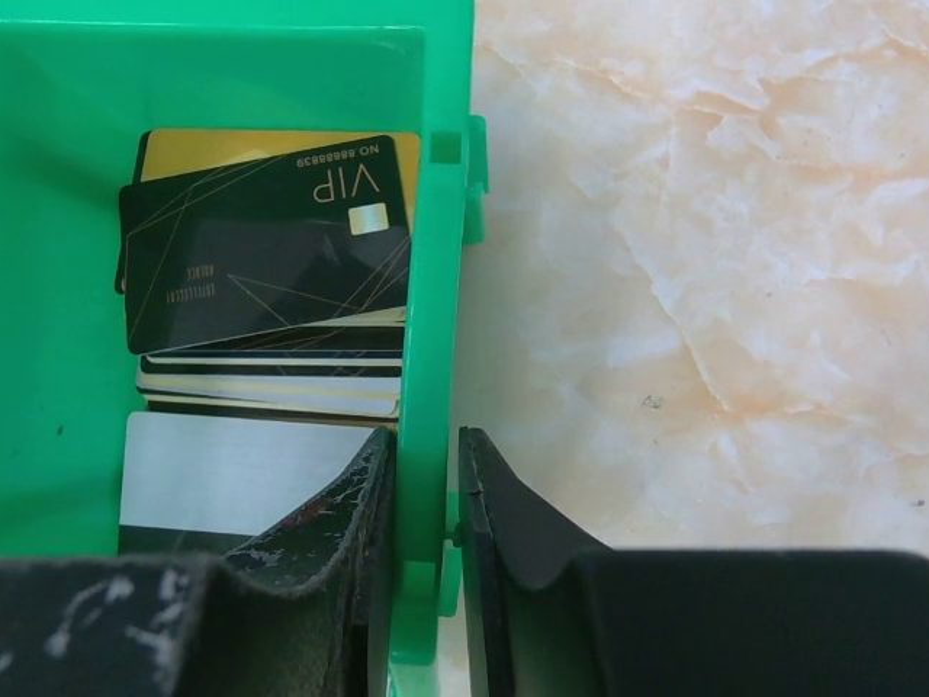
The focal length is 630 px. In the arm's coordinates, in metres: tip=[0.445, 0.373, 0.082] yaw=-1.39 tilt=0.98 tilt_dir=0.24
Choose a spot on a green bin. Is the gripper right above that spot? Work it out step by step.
Green bin: pixel (71, 73)
Going straight down, the gripper lands at: (433, 439)
Gap right in the image ≈ -0.090 m
Gap up in the image ≈ 0.090 m
Image right, in the arm's axes = (cos(yaw), sin(yaw)) = (cos(-1.39), sin(-1.39)) = (0.180, -0.984)
Image up, in the arm's axes = (-sin(yaw), cos(yaw)) = (0.984, 0.180)
Move = gap right × image right + gap up × image up = -0.090 × (0.180, -0.984) + 0.090 × (0.984, 0.180) = (0.072, 0.105) m
New position = tip + move = (0.445, 0.373) + (0.072, 0.105) = (0.517, 0.478) m
Length of the move = √(0.072² + 0.105²) = 0.127 m
Lined up (within 0.02 m)? 0.127 ≥ 0.02, so no
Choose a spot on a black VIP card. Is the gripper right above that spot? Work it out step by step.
Black VIP card: pixel (267, 240)
Going straight down, the gripper lands at: (433, 439)
Gap right in the image ≈ -0.052 m
Gap up in the image ≈ 0.056 m
Image right, in the arm's axes = (cos(yaw), sin(yaw)) = (cos(-1.39), sin(-1.39)) = (0.180, -0.984)
Image up, in the arm's axes = (-sin(yaw), cos(yaw)) = (0.984, 0.180)
Move = gap right × image right + gap up × image up = -0.052 × (0.180, -0.984) + 0.056 × (0.984, 0.180) = (0.046, 0.061) m
New position = tip + move = (0.445, 0.373) + (0.046, 0.061) = (0.491, 0.434) m
Length of the move = √(0.046² + 0.061²) = 0.076 m
Lined up (within 0.02 m)? 0.076 ≥ 0.02, so no
